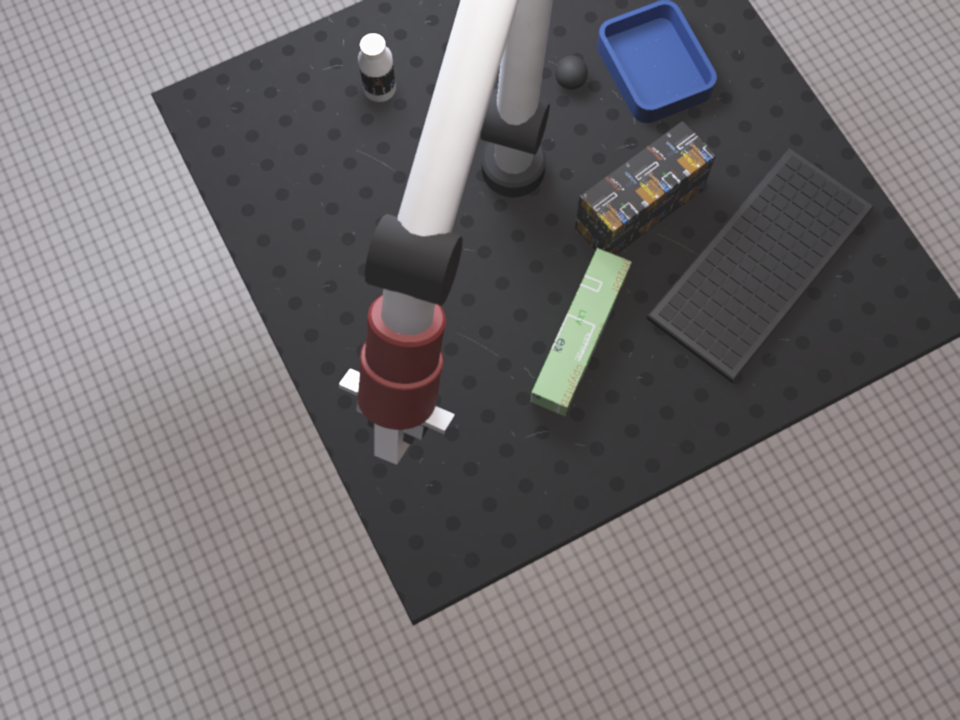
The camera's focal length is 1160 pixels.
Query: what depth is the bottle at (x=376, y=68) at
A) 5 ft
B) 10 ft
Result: A
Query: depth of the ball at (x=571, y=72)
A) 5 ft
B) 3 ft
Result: A
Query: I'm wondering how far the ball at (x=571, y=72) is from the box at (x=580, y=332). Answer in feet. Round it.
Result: 1 ft
